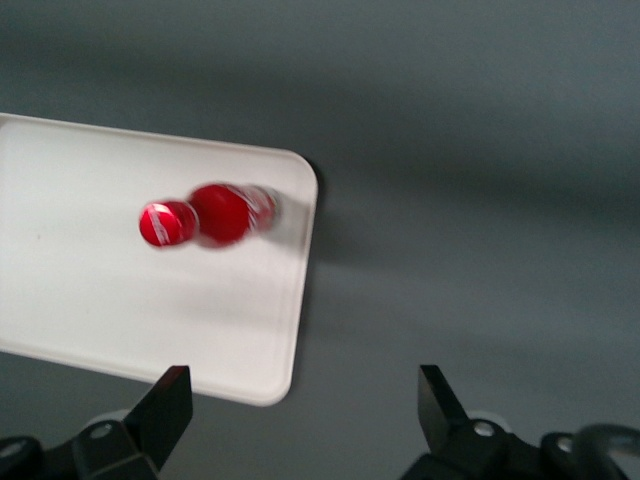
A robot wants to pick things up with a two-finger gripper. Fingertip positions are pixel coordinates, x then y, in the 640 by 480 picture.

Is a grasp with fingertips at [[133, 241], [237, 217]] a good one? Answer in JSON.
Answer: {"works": true}

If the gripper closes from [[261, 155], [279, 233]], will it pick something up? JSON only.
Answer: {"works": false, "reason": "misses"}

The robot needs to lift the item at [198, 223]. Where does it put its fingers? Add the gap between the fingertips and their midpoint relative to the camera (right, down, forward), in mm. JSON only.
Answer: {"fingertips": [[194, 182], [205, 259]], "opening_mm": 50, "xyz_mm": [-80, -12, 247]}

